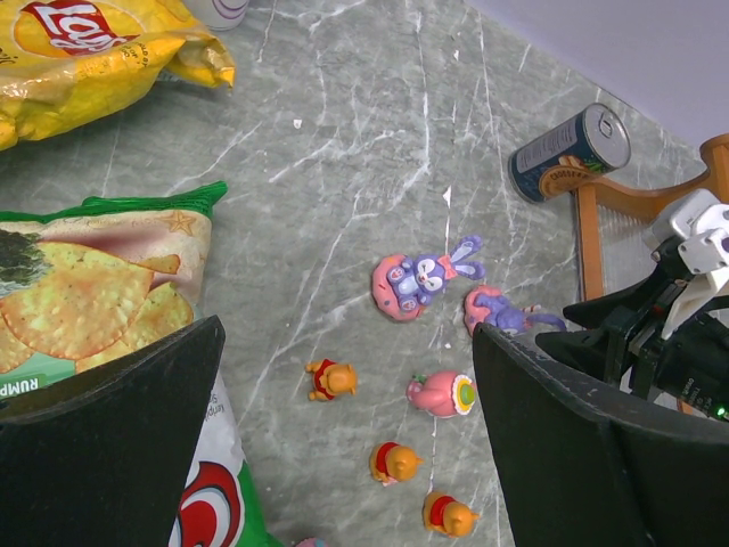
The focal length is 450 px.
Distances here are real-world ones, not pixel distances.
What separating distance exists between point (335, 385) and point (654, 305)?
0.226 m

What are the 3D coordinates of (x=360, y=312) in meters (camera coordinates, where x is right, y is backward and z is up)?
(-0.002, -0.404, -0.033)

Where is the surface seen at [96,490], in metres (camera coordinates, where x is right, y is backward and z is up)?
(-0.049, -0.081, -0.039)

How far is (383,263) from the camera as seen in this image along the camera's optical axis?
41.0 centimetres

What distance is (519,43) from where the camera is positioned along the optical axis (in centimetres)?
60.9

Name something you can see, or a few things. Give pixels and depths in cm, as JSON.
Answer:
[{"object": "orange bears", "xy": [332, 380], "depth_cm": 33.3}]

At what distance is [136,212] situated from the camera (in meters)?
0.262

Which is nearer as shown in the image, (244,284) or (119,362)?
(119,362)

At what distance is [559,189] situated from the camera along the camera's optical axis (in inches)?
20.21

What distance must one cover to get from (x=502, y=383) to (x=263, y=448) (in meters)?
0.272

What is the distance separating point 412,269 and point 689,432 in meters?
0.346

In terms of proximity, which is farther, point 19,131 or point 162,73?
point 162,73

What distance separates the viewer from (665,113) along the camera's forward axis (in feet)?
2.417

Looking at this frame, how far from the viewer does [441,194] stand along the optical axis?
0.481 metres

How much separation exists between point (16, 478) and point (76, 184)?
1.036 ft

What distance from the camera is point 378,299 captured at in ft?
1.320

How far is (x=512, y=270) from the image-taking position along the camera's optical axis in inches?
19.87

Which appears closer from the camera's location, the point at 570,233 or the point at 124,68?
the point at 124,68
